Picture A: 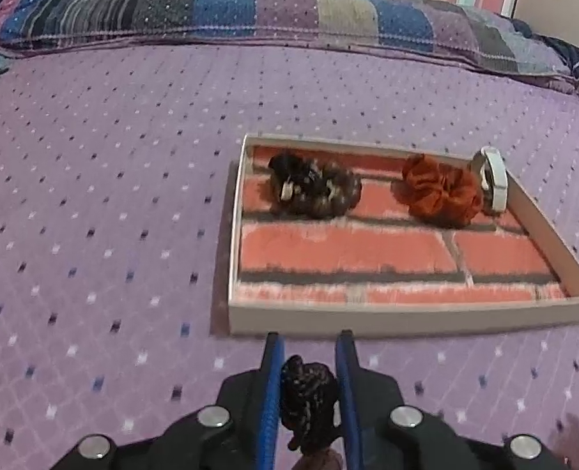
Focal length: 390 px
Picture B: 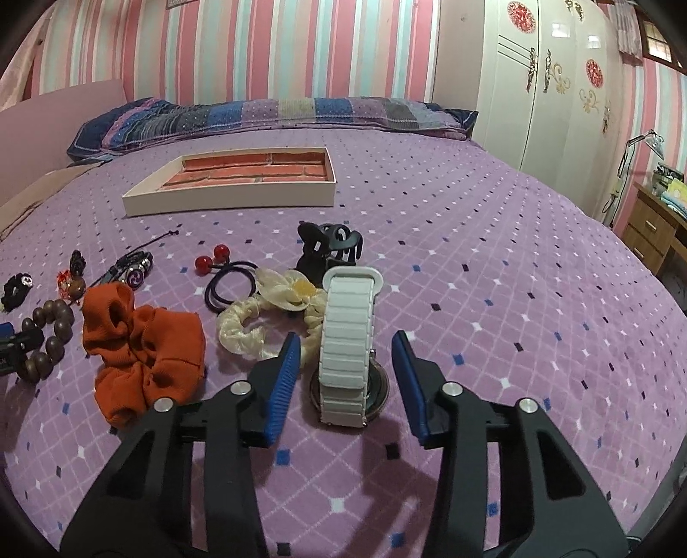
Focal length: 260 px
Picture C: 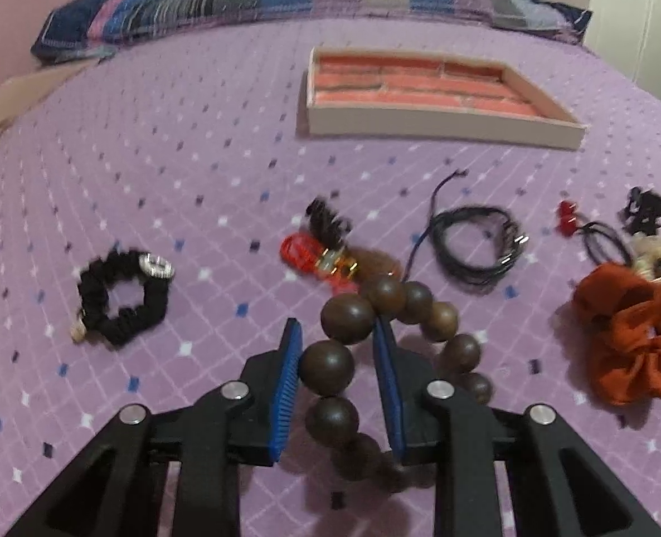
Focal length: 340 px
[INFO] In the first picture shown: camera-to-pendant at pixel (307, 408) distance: 4.1 inches
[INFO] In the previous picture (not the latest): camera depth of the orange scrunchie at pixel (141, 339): 4.7 inches
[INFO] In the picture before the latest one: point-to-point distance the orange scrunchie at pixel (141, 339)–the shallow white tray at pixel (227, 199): 9.7 inches
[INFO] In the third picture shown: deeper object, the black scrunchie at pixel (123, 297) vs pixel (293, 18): pixel (293, 18)
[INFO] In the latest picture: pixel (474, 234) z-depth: 8.8 inches
